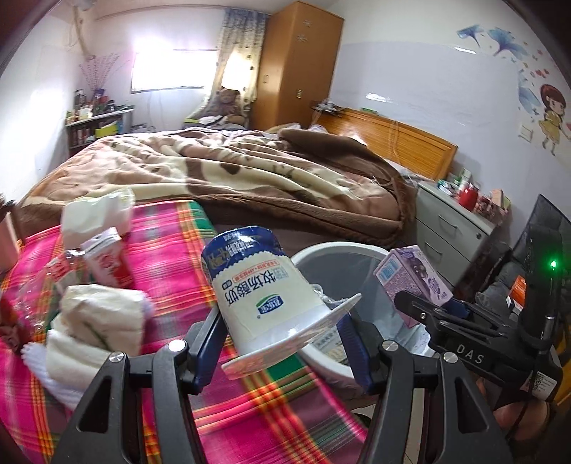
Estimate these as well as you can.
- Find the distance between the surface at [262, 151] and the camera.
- 968 mm
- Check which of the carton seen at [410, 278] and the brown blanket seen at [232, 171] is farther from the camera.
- the brown blanket
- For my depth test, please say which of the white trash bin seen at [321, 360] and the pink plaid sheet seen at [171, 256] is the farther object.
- the pink plaid sheet
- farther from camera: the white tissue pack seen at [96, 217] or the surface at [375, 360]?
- the white tissue pack seen at [96, 217]
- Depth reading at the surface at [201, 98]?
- 2008 mm
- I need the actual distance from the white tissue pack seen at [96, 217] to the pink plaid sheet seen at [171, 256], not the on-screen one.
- 153 mm
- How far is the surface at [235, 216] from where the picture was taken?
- 520 mm
